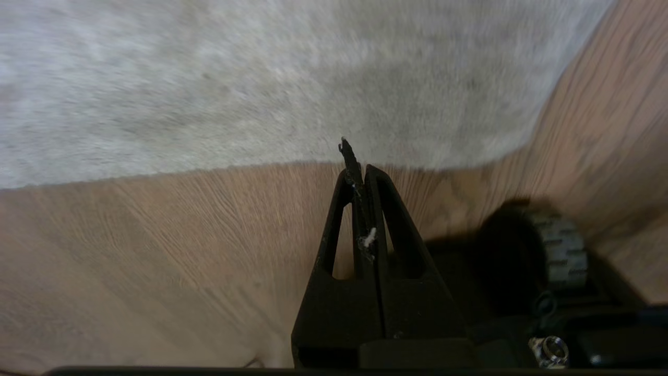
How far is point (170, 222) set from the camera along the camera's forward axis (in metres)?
0.424

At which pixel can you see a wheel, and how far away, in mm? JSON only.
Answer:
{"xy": [561, 251], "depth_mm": 397}

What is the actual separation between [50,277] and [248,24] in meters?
0.475

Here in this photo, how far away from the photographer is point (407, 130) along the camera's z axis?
0.365 metres

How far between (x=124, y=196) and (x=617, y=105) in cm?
56.2

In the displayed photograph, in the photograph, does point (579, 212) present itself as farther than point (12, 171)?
Yes

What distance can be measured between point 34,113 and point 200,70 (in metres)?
0.154

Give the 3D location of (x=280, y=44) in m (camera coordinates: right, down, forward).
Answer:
(-0.046, -0.122, 0.278)

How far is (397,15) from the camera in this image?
272mm

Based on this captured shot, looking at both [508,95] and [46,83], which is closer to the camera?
[46,83]

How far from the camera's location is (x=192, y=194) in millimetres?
393

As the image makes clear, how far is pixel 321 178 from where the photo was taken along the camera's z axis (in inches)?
15.66

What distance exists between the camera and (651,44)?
32.7 cm

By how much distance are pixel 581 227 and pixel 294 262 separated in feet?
1.541

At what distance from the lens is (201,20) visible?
10.09 inches

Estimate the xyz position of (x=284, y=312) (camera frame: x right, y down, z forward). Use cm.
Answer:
(-10.0, 22.1, 64.7)

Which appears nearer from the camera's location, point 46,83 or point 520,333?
point 46,83

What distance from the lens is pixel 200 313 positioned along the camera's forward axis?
0.601 metres
